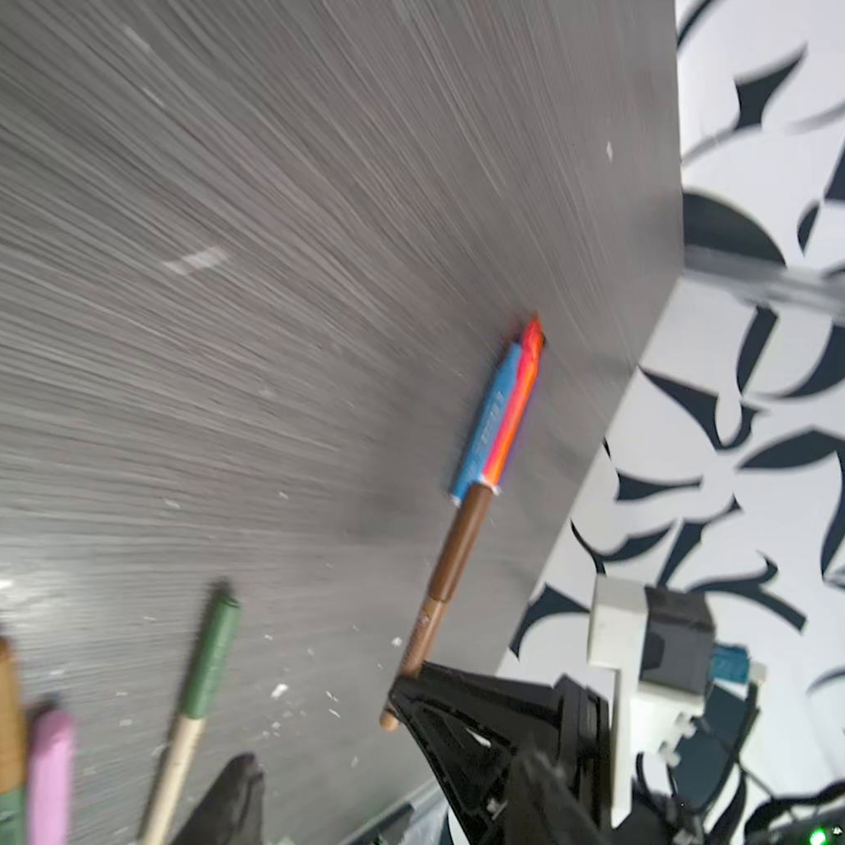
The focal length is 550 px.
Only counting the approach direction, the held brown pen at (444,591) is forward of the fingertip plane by 15 centimetres.
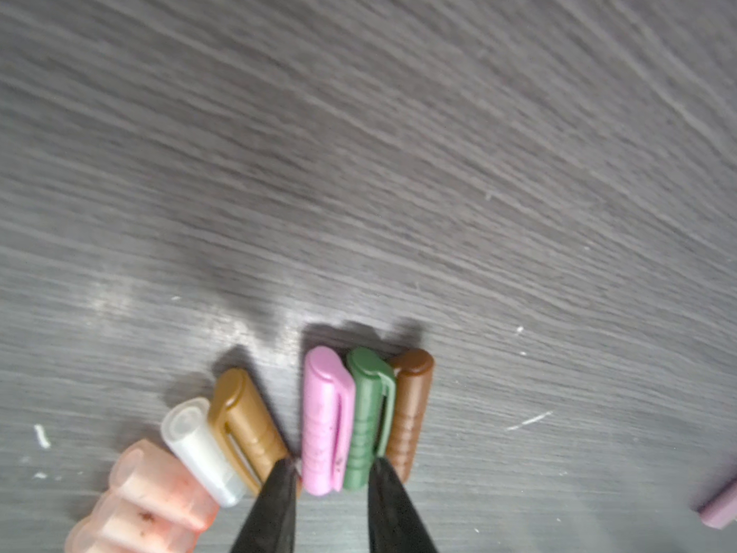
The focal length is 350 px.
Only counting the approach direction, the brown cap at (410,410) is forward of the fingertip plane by 3 centimetres.
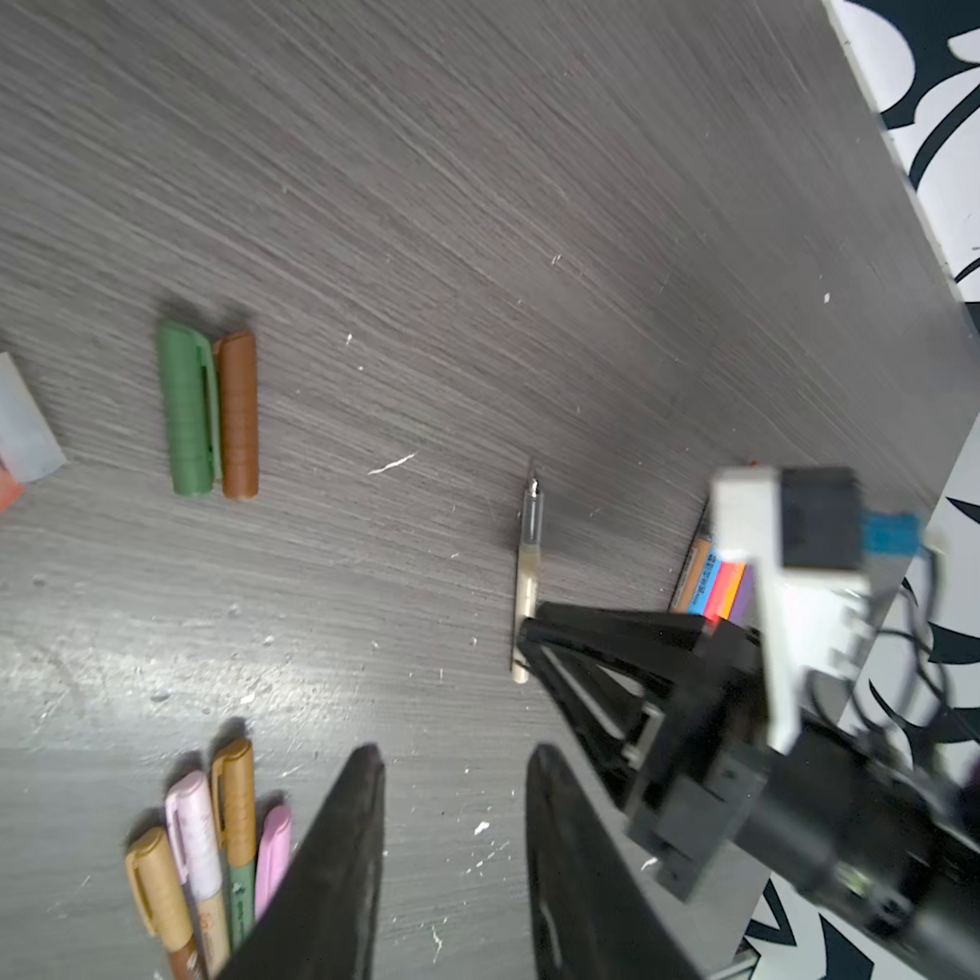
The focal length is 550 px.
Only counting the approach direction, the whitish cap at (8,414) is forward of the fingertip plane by 9 centimetres.
